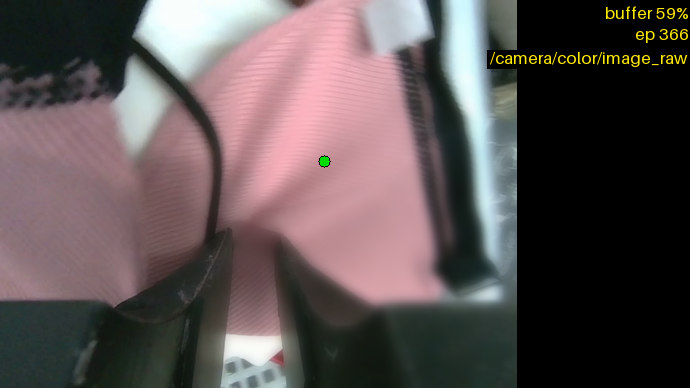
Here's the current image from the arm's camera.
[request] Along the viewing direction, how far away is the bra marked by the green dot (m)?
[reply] 0.139
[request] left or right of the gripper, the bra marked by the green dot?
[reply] right
